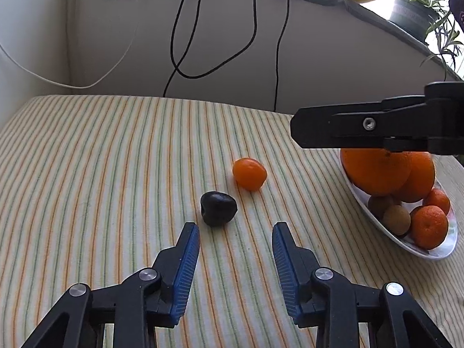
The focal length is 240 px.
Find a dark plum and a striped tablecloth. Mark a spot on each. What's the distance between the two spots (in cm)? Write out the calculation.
Dark plum: at (218, 208), depth ≈ 16.1 cm
Striped tablecloth: at (85, 181), depth ≈ 16.5 cm
Gap in the image plane ≈ 11.0 cm
Depth gap = 16.5 − 16.1 = 0.4 cm
Total distance = √(gap in the image plane² + depth gap²) = √(11.0² + 0.4²) = 11.0 cm
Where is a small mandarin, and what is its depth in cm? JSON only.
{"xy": [249, 174], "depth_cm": 19.1}
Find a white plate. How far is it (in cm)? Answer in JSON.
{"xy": [432, 253], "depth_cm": 15.5}
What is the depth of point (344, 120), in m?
0.09
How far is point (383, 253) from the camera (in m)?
0.18
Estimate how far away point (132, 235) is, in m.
0.15
